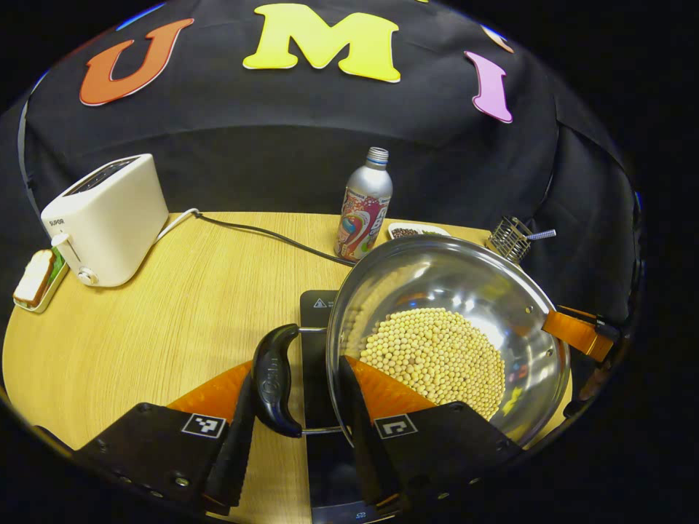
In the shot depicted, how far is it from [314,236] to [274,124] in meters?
0.29

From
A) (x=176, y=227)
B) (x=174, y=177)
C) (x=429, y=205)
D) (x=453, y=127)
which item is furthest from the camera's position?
(x=429, y=205)

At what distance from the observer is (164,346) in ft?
0.59

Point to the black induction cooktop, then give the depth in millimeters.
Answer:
[314,308], 222 millimeters

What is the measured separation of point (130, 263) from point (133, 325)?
0.11m

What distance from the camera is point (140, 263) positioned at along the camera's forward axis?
242mm

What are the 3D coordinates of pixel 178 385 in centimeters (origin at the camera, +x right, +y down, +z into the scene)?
(-16.2, 14.1, 15.2)

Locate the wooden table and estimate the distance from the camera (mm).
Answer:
(178, 313), 217 mm

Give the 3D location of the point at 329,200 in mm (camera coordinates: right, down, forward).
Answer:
(-45, -171, 551)

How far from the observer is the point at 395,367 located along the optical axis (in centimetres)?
18.2

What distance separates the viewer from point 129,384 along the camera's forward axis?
12.4cm

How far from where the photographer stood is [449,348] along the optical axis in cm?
20.5

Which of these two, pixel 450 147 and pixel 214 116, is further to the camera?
pixel 450 147

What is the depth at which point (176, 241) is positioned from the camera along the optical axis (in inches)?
12.07

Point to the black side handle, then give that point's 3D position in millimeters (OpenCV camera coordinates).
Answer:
(272, 378), at (-38, 70, 104)

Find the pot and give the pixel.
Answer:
(448, 334)

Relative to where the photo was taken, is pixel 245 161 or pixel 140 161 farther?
pixel 245 161

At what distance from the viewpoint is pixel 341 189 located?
537 millimetres

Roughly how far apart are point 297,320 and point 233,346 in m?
0.08

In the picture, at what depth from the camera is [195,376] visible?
167 mm

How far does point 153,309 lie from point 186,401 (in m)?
0.22

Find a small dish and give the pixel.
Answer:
[45,303]
